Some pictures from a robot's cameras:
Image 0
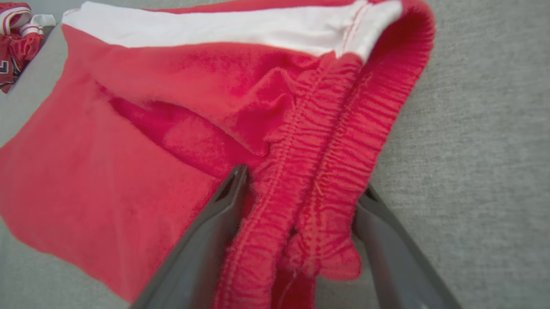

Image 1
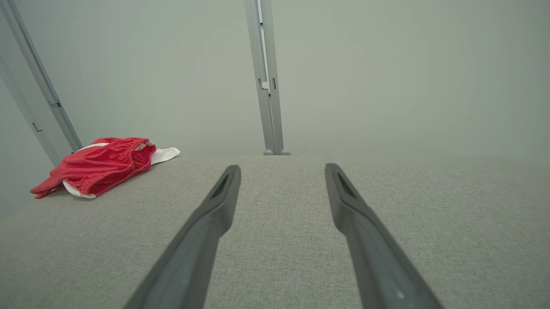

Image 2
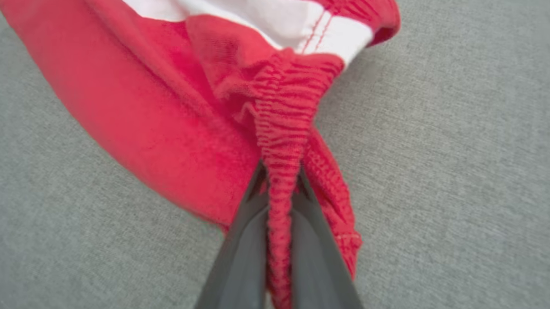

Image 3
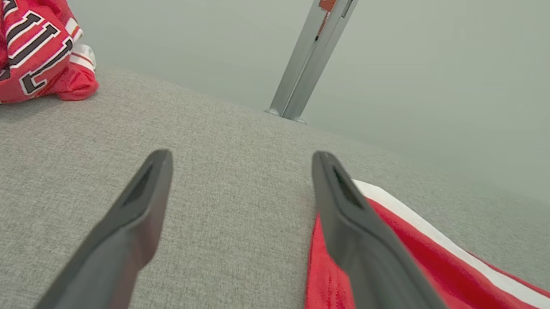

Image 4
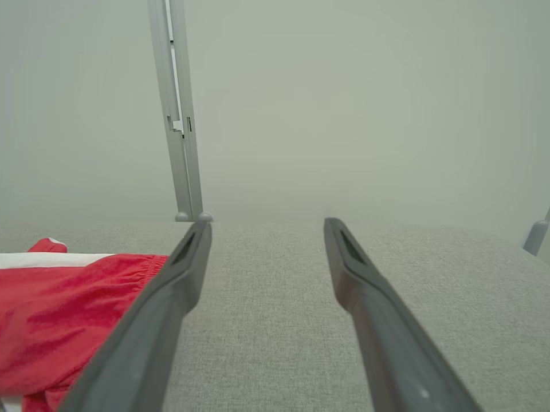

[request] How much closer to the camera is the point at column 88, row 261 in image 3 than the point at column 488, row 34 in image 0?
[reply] 0.9in
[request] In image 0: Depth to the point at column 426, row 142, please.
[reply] 3.4in
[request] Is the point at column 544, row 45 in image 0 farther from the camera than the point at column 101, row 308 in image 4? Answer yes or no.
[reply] no
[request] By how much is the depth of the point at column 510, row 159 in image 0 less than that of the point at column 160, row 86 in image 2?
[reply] 3.0in
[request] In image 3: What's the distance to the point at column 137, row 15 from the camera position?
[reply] 25.5in
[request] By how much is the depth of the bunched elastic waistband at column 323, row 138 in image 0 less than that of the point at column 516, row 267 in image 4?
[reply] 11.8in
